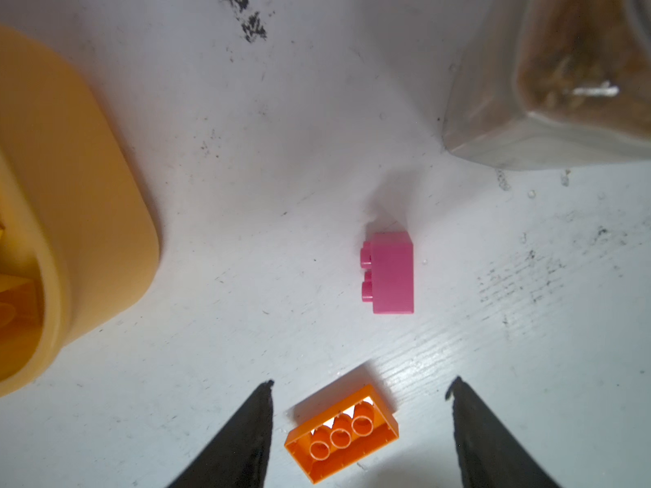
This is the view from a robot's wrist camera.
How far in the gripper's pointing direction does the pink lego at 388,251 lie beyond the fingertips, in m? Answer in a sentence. In the gripper's forward direction, the gap from the tips to the pink lego at 388,251 measures 0.046m.
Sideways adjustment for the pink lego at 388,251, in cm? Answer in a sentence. The lateral offset of the pink lego at 388,251 from the gripper fingertips is 1.2cm right.
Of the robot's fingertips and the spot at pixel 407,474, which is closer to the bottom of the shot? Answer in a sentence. The spot at pixel 407,474 is closer to the bottom edge than the robot's fingertips.
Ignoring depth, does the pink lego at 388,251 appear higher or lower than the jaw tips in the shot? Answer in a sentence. In the shot, the pink lego at 388,251 appears higher than the jaw tips.
